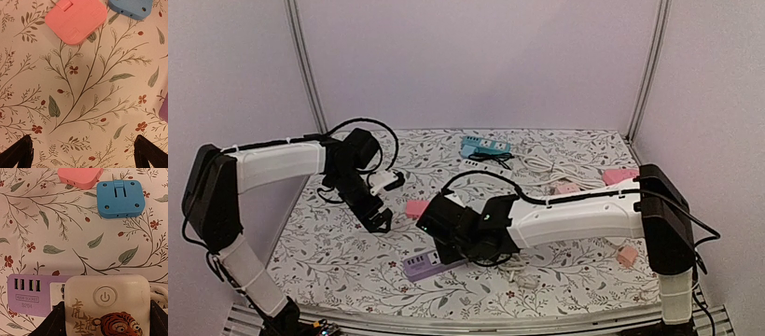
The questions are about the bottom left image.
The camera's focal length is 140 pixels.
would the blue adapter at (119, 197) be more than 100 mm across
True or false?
False
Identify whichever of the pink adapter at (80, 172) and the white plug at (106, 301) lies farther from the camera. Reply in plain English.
In terms of distance to the camera, between the pink adapter at (80, 172) and the white plug at (106, 301) the larger belongs to the pink adapter.
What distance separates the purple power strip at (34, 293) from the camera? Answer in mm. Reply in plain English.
The purple power strip at (34, 293) sits 136 mm from the camera.
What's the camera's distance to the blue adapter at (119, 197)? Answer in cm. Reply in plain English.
The blue adapter at (119, 197) lies at roughly 18.3 cm from the camera.
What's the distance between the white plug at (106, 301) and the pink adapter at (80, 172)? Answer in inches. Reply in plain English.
The white plug at (106, 301) and the pink adapter at (80, 172) sit about 7.2 in from each other.
